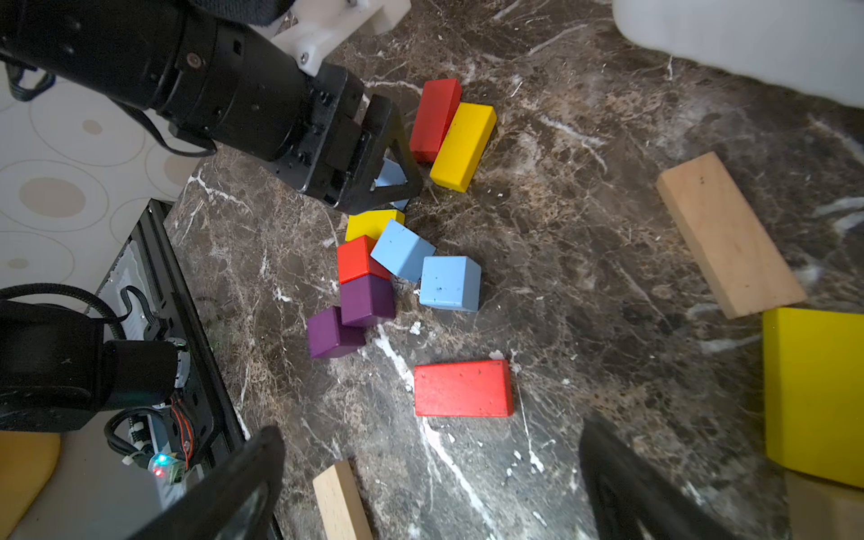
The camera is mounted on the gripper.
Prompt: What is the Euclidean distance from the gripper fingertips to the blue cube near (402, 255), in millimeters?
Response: 128 mm

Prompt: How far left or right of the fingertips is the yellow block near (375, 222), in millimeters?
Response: Left: 47 mm

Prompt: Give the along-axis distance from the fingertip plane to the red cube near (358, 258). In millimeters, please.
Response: 142 mm

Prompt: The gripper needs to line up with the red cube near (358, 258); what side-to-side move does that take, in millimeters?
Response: Left: 55 mm

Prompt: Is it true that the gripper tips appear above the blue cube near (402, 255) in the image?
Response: No

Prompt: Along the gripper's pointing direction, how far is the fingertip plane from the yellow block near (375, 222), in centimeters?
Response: 17.5 cm

